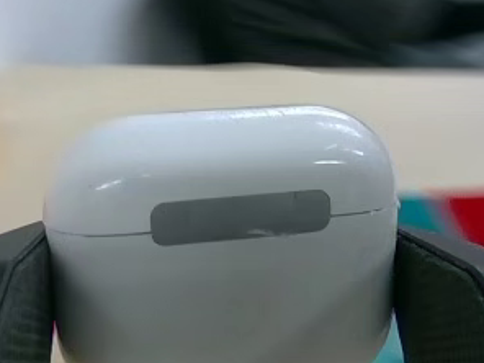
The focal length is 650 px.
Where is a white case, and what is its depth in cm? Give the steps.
Pixel: (219, 252)
Edges: (55, 273), (396, 237)
Apparent span = √((396 - 55)² + (273 - 237)²) = 343 px
Real span ≈ 4.9 cm
Distance from the camera = focal length × real span / apparent span = 650 × 4.9 / 343 = 9.3 cm
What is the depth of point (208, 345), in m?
0.089
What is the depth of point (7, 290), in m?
0.077
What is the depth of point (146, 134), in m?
0.090
